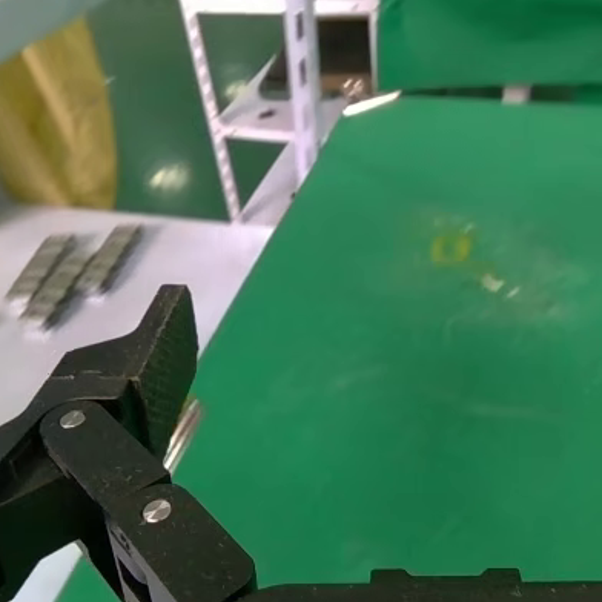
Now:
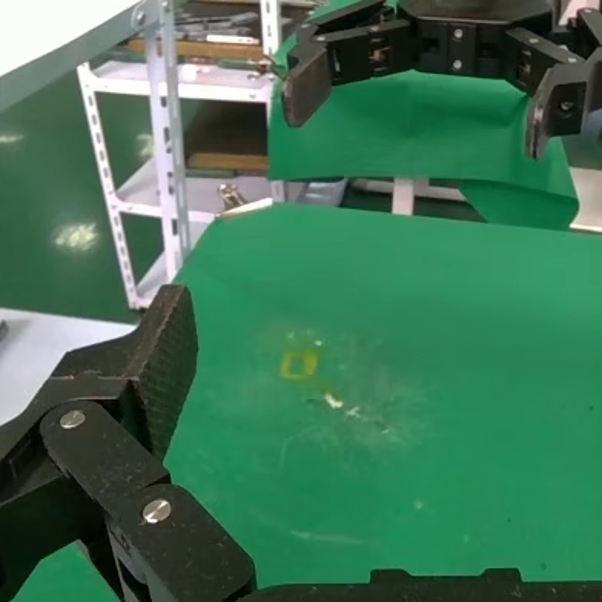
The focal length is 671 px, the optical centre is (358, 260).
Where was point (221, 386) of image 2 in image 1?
[373, 270]
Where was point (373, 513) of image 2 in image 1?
[550, 389]
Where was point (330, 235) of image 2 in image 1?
[462, 127]
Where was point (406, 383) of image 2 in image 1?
[566, 265]
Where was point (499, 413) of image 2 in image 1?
out of view
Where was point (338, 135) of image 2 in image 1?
[446, 42]
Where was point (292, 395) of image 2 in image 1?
[448, 277]
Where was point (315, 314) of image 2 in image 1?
[460, 201]
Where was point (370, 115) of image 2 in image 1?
[481, 18]
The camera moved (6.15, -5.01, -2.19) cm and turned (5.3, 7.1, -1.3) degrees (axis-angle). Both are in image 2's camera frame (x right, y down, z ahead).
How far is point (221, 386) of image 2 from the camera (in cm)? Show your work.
Match in image 1: (373, 270)
Lens distortion: small
Corrected for the turn = (373, 270) rotated by (-5.3, -7.1, 1.3) degrees = (288, 332)
Shift in x = 288 - 221 = 67 px
Pixels from centre = 288 - 358 = -70 px
Depth = (focal length * move right - pixels from centre * move ahead) / shift = (671 * 6.15 - (-70) * (-2.19)) / 67 = (4126.65 - 153.3) / 67 = 3973.35 / 67 = 59.3 cm
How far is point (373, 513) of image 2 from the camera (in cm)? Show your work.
Match in image 1: (550, 389)
Lens distortion: small
Corrected for the turn = (550, 389) rotated by (-5.3, -7.1, 1.3) degrees = (462, 454)
Shift in x = 462 - 373 = 89 px
Pixels from centre = 462 - 358 = 104 px
Depth = (focal length * move right - pixels from centre * move ahead) / shift = (671 * 6.15 - 104 * (-2.19)) / 89 = (4126.65 - (-227.76)) / 89 = 4354.41 / 89 = 48.9 cm
